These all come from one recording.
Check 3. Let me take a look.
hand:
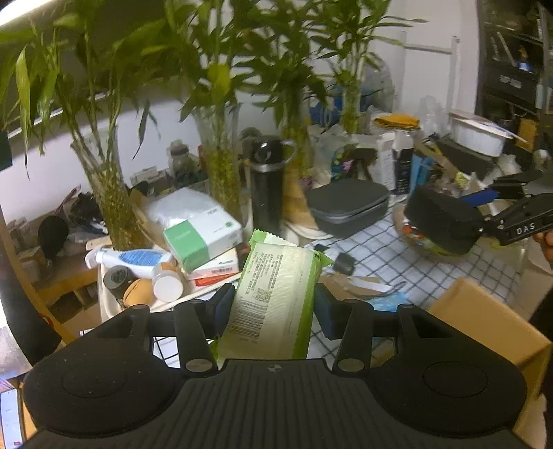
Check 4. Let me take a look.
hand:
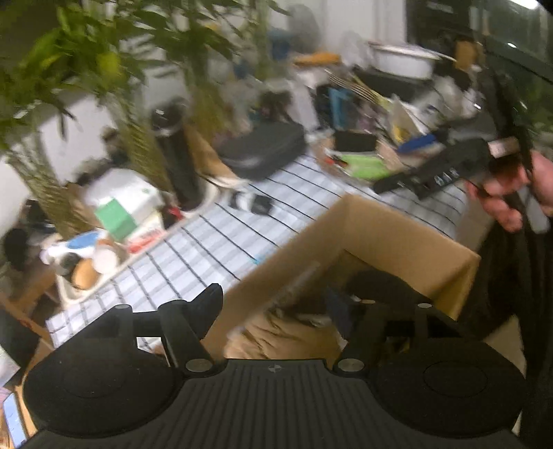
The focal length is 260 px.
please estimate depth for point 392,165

58.4 cm

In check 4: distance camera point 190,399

4.5 cm

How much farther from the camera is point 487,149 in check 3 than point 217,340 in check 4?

35.6 cm

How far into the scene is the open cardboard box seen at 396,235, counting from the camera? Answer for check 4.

25.5 cm

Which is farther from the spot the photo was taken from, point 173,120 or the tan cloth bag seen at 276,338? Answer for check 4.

Point 173,120

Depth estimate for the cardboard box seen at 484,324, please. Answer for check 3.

21.5 cm

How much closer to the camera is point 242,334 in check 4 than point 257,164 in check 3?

21.7 cm

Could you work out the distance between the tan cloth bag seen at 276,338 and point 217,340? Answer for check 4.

5.6 cm

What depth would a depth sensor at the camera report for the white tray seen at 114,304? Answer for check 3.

40.6 cm

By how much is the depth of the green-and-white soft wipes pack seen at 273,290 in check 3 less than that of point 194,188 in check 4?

39.1 cm

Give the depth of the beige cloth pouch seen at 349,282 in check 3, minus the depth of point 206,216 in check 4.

-7.8 cm

